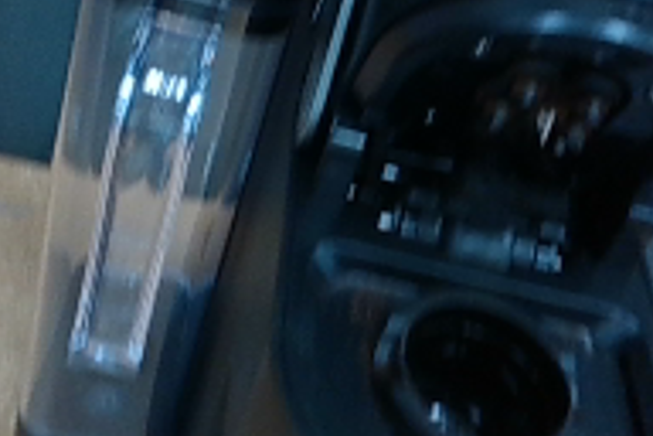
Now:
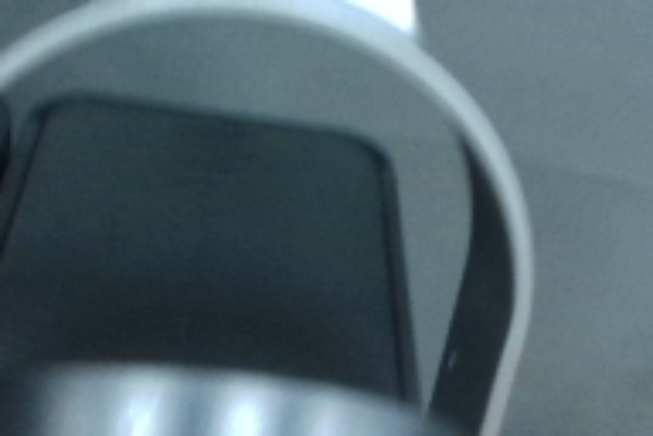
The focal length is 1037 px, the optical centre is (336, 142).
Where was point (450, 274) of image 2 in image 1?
hidden
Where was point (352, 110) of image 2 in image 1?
out of view
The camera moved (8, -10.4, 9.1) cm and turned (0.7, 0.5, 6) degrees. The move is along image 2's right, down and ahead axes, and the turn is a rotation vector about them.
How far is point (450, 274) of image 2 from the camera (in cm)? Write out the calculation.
Match in image 1: hidden, so can't triangulate
Depth ≈ 58.4 cm
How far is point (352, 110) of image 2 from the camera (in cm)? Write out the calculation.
Match in image 1: out of view, so can't triangulate
Depth ≈ 52.8 cm
